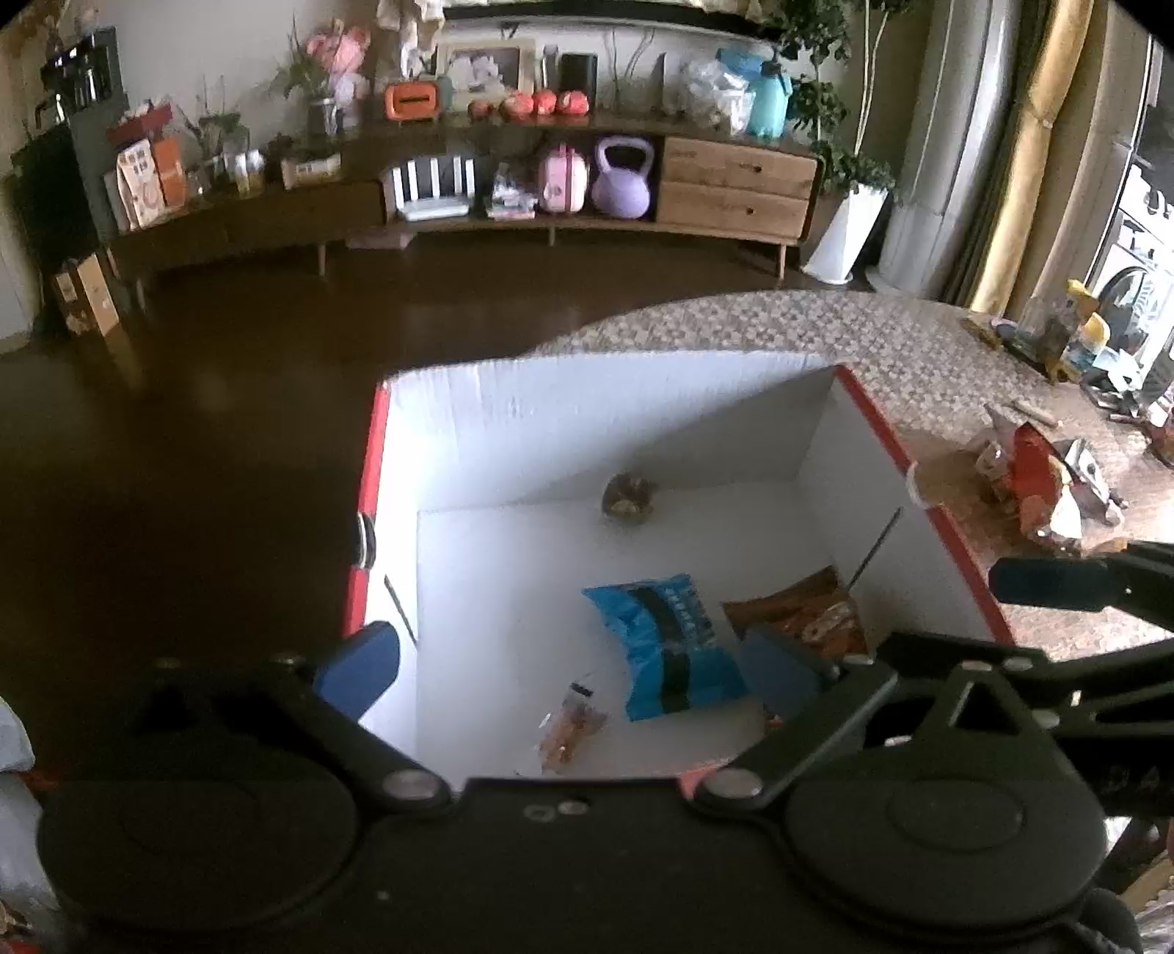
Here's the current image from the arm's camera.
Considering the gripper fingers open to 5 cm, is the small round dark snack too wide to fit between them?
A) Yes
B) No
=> B)
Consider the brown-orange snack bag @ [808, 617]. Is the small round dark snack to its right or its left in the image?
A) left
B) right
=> A)
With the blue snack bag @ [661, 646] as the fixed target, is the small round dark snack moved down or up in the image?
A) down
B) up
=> A)
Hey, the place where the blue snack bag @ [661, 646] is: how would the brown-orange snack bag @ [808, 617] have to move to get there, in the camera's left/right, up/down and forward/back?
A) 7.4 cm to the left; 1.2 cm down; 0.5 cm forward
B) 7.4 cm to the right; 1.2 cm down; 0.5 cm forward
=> A)
